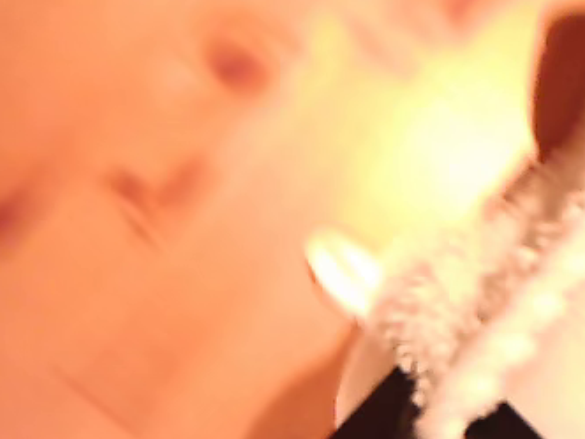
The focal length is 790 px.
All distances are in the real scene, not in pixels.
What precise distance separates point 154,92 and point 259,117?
46mm

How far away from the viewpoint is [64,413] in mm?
339

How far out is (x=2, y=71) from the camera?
36.0cm

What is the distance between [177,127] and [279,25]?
6.3cm

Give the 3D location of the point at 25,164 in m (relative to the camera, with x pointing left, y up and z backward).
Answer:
(0.110, 0.023, -0.354)

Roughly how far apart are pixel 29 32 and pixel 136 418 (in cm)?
16.9

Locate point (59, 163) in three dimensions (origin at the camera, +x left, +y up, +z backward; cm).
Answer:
(9.6, 2.4, -35.3)

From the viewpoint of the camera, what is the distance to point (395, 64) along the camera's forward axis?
345mm

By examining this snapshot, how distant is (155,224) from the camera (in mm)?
346

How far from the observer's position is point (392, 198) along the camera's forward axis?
33.8 cm

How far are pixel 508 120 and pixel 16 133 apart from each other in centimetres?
20.8

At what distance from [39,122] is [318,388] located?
162 millimetres

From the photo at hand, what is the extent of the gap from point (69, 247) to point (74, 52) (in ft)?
0.276

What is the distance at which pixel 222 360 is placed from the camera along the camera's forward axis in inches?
13.21

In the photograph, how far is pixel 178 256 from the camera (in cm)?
34.3

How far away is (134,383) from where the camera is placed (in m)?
0.338

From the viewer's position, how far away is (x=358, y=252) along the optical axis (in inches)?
13.21

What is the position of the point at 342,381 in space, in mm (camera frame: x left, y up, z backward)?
(-21, -67, -329)
